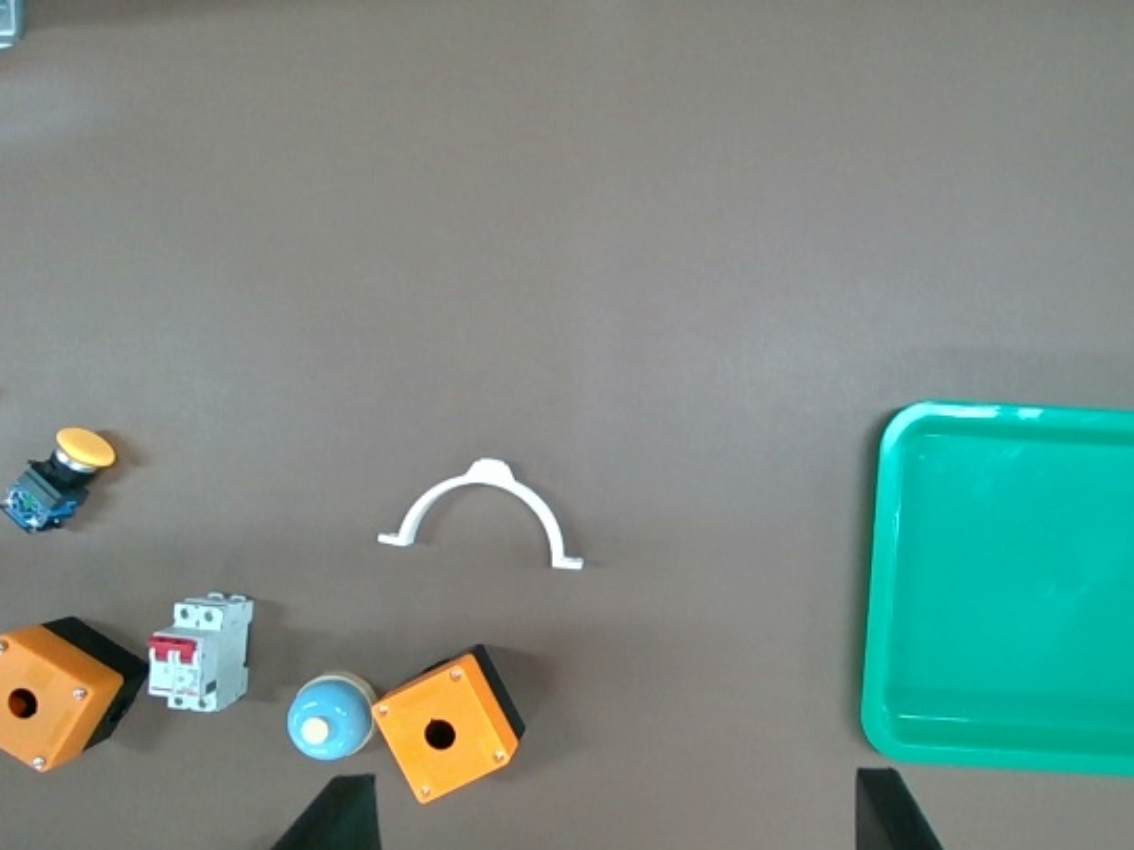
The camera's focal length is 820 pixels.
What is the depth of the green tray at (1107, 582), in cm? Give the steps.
Actual span ≈ 25.8 cm
Edge pixels: (1092, 770), (1113, 412)
Apparent span = √((1113 - 1092)² + (770 - 412)²) = 359 px
Depth = focal length · actual span / apparent span = 820 · 25.8 / 359 = 58.9 cm
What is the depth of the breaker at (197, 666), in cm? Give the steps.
Actual span ≈ 8.1 cm
Edge pixels: (194, 711), (204, 596)
Apparent span = √((204 - 194)² + (711 - 596)²) = 115 px
Depth = focal length · actual span / apparent span = 820 · 8.1 / 115 = 57.8 cm
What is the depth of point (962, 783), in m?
0.614
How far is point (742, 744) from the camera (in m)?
0.618
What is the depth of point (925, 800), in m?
0.616
